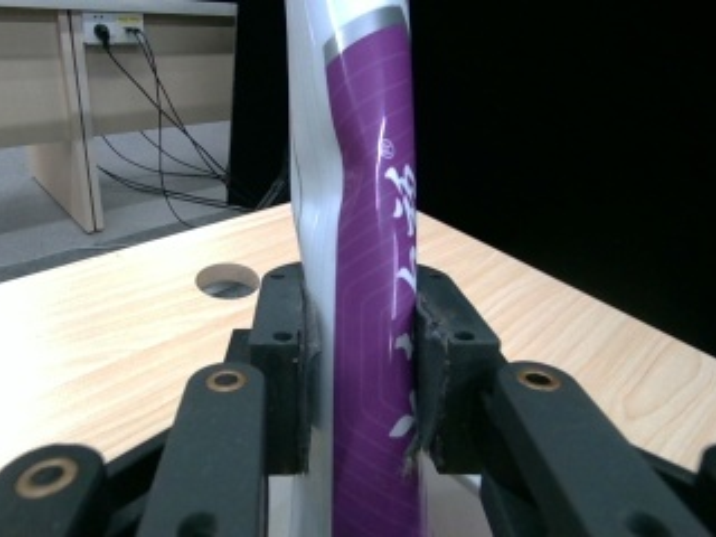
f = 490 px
what is distance of pixel column 334, row 345 to the camera
(Unit: metres)
0.08

What depth does the camera see pixel column 12, row 365 at in metres?
0.26

Tell me the distance from the viewpoint to the tube located at column 365, row 325. (Unit: metres)
0.08

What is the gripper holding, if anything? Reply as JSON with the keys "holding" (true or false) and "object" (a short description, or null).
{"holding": true, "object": "shiny white and purple tube or package with white characters"}

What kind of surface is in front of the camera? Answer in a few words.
A light wood-grain tabletop

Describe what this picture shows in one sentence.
A black two-fingered gripper holds a shiny white and purple package with white characters on it above a light wooden desk, with cables hanging from a socket in the background.

